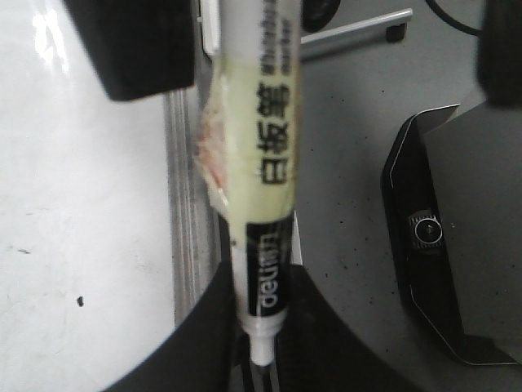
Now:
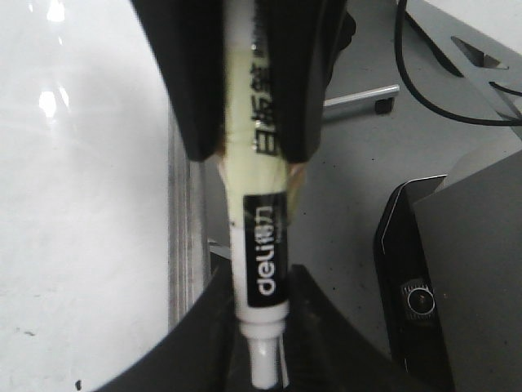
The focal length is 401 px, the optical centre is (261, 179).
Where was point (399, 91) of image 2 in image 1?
[412, 15]
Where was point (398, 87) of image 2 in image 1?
[411, 11]
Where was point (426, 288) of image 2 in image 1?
[434, 218]
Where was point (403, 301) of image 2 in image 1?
[410, 231]
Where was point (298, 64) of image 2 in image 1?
moved
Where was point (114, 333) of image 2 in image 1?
[114, 251]
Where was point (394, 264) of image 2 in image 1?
[402, 196]
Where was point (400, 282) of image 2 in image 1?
[408, 214]
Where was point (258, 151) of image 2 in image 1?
moved
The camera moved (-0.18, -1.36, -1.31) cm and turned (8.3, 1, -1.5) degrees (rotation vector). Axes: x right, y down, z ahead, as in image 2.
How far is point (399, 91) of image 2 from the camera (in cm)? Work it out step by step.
Same point in image 1: (412, 15)
Lens distortion: small
Without the rotation = (412, 15) rotated by (-8.3, -1, 1.5) degrees = (401, 84)
Shift in y = 84 - 91 = -7 px, too small to triangulate
Depth: about 111.9 cm
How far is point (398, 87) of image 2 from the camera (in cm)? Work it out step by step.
Same point in image 1: (411, 11)
Lens distortion: small
Without the rotation = (411, 11) rotated by (-8.3, -1, 1.5) degrees = (400, 80)
Shift in y = 80 - 87 = -7 px, too small to triangulate
Depth: about 111.0 cm
